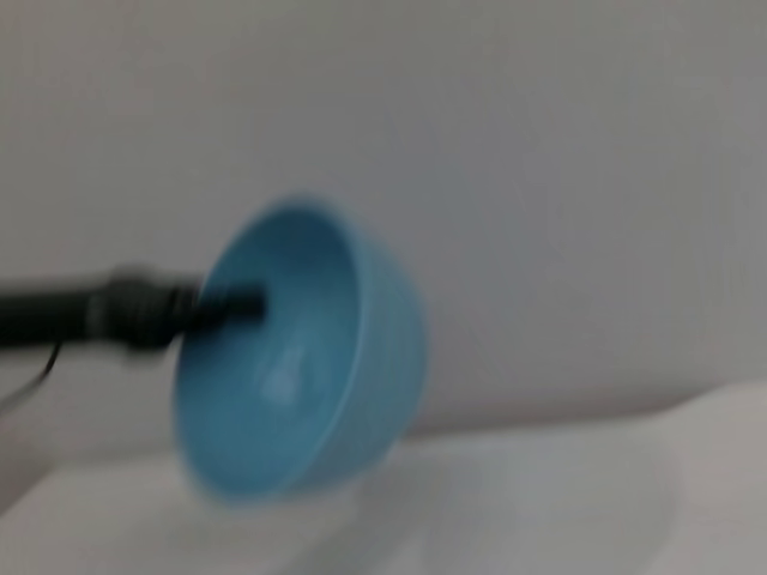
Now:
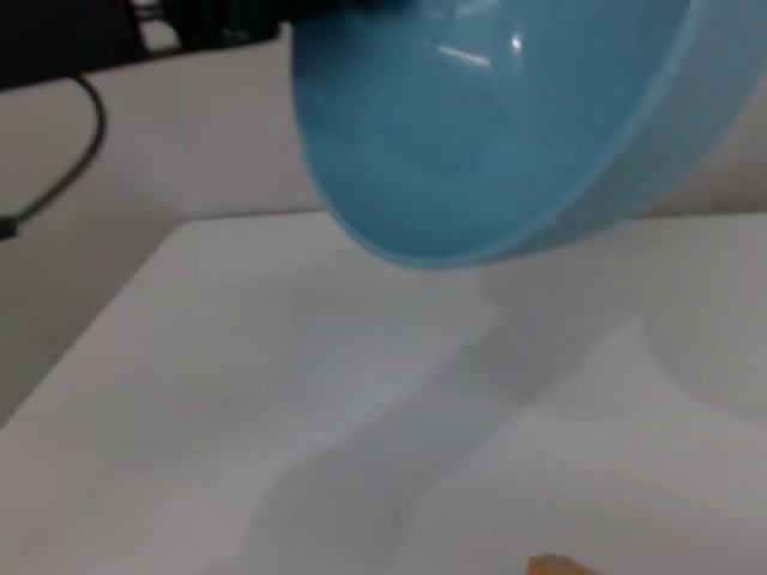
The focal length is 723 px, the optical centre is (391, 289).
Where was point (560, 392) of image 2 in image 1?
[314, 552]
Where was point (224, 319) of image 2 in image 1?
[81, 533]
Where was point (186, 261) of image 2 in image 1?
[53, 492]
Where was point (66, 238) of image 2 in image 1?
out of view
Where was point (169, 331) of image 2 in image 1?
[31, 547]
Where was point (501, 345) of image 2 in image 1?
[284, 528]
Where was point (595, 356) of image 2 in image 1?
[339, 527]
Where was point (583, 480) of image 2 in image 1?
out of view
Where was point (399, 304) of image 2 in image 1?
[220, 508]
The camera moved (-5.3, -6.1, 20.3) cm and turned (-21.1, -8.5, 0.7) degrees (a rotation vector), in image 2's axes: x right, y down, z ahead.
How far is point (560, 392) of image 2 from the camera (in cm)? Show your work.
In image 1: (314, 552)
Lens distortion: small
Corrected for the turn = (314, 552) rotated by (21.1, 8.5, -0.7) degrees = (426, 274)
Shift in x = 426 − 560 = -134 px
Pixels from centre = 426 − 391 = 35 px
Depth = (focal length × move right − pixels from centre × move ahead) / shift = (723 × (-5.3) − 35 × 20.3) / (-134) = (-3831.9 − 710.5) / (-134) = -4542.4 / (-134) = 33.9 cm
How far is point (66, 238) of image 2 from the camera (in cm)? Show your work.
In image 1: out of view, so can't triangulate
Depth by eye ≈ 86.4 cm
